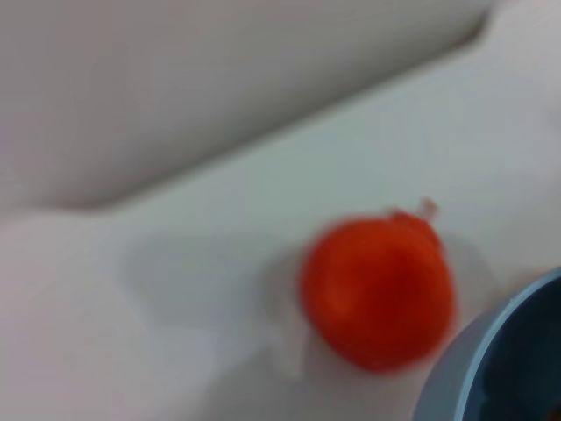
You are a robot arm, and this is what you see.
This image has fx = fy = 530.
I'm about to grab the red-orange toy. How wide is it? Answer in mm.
76 mm

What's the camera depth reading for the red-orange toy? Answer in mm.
273 mm

